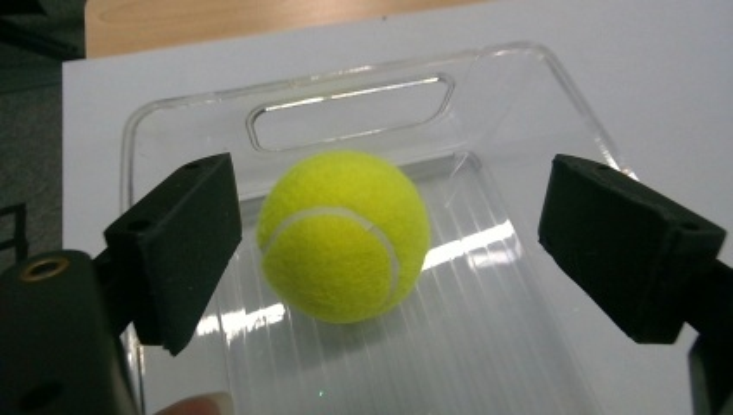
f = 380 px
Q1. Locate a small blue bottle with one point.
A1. Not in this picture

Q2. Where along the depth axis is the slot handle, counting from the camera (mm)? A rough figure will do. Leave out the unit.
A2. 211

